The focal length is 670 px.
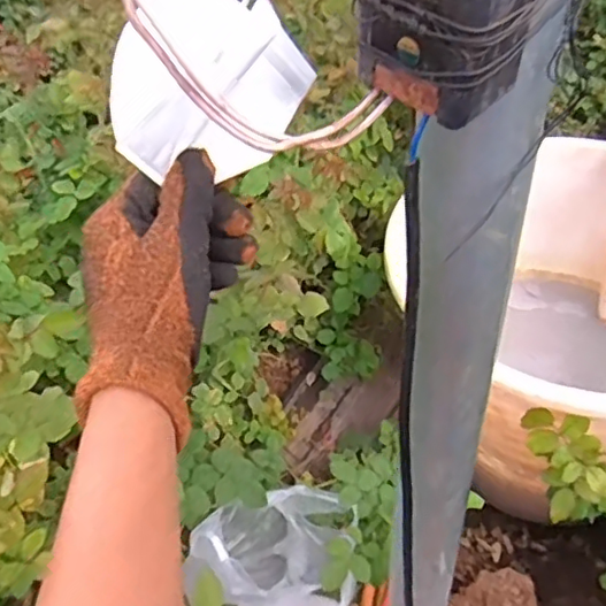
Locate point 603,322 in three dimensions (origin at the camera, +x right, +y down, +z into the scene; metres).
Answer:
(0.741, 0.046, 1.653)

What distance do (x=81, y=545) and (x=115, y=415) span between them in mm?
52

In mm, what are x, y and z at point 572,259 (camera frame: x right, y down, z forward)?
(693, -114, 1712)

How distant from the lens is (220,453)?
1.164 metres

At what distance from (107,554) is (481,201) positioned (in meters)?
0.272

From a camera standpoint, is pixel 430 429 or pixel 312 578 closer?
pixel 430 429

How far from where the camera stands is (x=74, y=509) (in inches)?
11.42

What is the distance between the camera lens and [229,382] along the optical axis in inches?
50.34

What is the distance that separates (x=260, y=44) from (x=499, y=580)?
1281 mm

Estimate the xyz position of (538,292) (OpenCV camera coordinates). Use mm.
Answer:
(609, -29, 1727)

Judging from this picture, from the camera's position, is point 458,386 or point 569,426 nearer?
point 458,386

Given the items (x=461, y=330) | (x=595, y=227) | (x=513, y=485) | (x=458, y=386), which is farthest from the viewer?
(x=595, y=227)

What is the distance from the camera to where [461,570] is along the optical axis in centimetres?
150.4

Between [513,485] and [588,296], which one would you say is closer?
[513,485]

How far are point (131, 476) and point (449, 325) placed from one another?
269 mm

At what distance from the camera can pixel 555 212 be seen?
1.651m

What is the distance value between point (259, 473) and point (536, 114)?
1033 millimetres

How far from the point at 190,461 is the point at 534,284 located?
1.020 metres

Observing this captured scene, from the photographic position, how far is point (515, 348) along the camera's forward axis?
1.737 metres

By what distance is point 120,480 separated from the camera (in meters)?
0.299

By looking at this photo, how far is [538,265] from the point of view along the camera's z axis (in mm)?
1759

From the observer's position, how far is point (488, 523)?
1.595 m

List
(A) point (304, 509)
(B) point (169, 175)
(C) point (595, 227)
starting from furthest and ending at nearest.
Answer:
(C) point (595, 227) → (A) point (304, 509) → (B) point (169, 175)
